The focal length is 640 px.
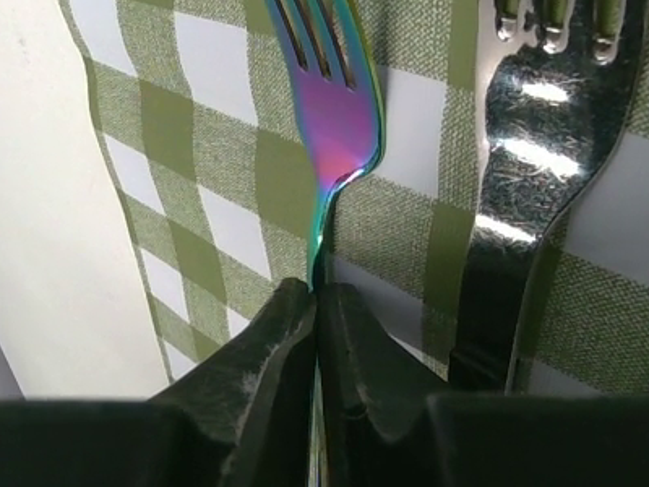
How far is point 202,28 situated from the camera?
0.474 ft

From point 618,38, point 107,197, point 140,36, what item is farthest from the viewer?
point 107,197

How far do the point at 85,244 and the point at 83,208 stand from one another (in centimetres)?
2.5

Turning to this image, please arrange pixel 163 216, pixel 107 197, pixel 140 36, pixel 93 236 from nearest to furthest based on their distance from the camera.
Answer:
pixel 140 36 < pixel 163 216 < pixel 107 197 < pixel 93 236

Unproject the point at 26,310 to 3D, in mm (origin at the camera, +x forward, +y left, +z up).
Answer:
(425, 198, -44)

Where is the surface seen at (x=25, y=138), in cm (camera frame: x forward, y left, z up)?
(26.7, 12.7, 4.4)

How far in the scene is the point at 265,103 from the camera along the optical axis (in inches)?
5.55

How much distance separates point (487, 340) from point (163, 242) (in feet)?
0.437

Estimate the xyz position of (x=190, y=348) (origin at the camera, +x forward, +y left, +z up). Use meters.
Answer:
(0.247, 0.051, -0.040)

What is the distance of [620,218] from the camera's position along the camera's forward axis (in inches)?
3.75

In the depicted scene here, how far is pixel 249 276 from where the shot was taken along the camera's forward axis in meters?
0.186

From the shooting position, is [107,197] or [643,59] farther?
[107,197]

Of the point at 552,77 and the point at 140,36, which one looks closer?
the point at 552,77

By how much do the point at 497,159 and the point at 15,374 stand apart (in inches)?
23.36

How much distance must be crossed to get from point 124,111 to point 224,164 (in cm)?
4.8

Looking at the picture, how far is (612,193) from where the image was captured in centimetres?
9.4

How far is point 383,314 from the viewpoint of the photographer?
0.481ft

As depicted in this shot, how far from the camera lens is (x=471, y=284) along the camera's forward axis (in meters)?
0.116

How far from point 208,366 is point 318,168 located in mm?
58

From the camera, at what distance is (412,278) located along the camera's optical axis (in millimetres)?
134

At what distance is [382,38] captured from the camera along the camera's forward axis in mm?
110

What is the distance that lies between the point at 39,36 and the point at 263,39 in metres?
0.116

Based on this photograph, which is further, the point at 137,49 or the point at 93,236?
the point at 93,236
